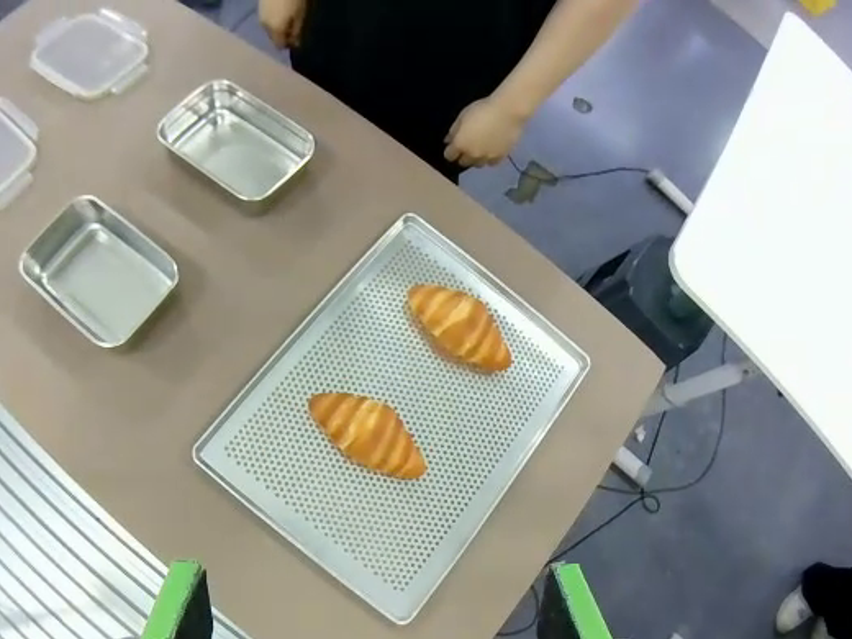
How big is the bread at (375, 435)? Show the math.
Actual span ≈ 13.8 cm
Edge pixels: (310, 403), (423, 459)
Span in the image = √((423 - 310)² + (459 - 403)²) = 126 px
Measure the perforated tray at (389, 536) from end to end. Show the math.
Actual span ≈ 40.5 cm
Edge pixels: (294, 543), (504, 287)
Span in the image = √((504 - 294)² + (543 - 287)²) = 331 px
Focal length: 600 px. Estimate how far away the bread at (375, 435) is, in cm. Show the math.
Distance = focal length · actual span / span in the image = 600 · 13.8 / 126 = 65.7 cm
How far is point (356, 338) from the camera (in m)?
0.696
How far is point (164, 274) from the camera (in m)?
0.667
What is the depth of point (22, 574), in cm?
70.0
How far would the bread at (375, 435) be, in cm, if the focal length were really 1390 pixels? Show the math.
Distance = focal length · actual span / span in the image = 1390 · 13.8 / 126 = 152.2 cm
